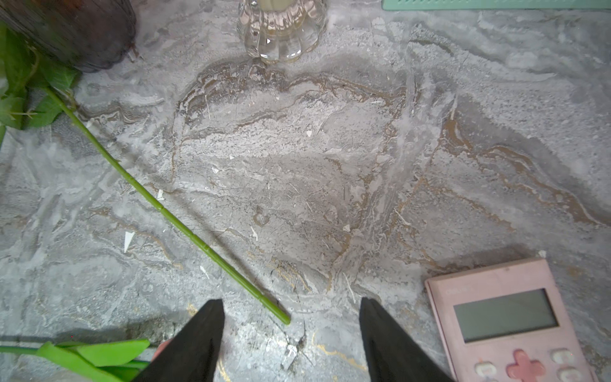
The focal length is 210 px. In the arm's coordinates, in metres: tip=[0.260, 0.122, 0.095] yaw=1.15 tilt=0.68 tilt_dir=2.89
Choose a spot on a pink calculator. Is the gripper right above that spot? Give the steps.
Pink calculator: pixel (503, 321)
Where the gripper would land: (309, 275)
Offset right in the picture ≈ 0.134 m
Offset up in the picture ≈ -0.022 m
Picture right, in the arm's axes = (cos(yaw), sin(yaw)) = (cos(1.15), sin(1.15)) = (0.408, 0.913)
Picture up, in the arm's axes = (-sin(yaw), cos(yaw)) = (-0.913, 0.408)
Move = offset right * picture right + offset up * picture up = 0.134 * (0.408, 0.913) + (-0.022) * (-0.913, 0.408) = (0.075, 0.113) m
Goal = tip + move = (0.260, 0.122) + (0.075, 0.113) = (0.335, 0.235) m
Distance to move = sqrt(0.075^2 + 0.113^2) = 0.136 m
Lined up (within 0.02 m)? 0.136 >= 0.02, so no
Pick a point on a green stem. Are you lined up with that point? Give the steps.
Green stem: pixel (198, 242)
Where the gripper would land: (309, 275)
Offset right in the picture ≈ -0.091 m
Offset up in the picture ≈ 0.025 m
Picture right, in the arm's axes = (cos(yaw), sin(yaw)) = (cos(1.15), sin(1.15)) = (0.408, 0.913)
Picture up, in the arm's axes = (-sin(yaw), cos(yaw)) = (-0.913, 0.408)
Move = offset right * picture right + offset up * picture up = -0.091 * (0.408, 0.913) + 0.025 * (-0.913, 0.408) = (-0.060, -0.073) m
Goal = tip + move = (0.260, 0.122) + (-0.060, -0.073) = (0.200, 0.049) m
Distance to move = sqrt((-0.060)^2 + (-0.073)^2) = 0.094 m
Lined up (within 0.02 m)? 0.094 >= 0.02, so no
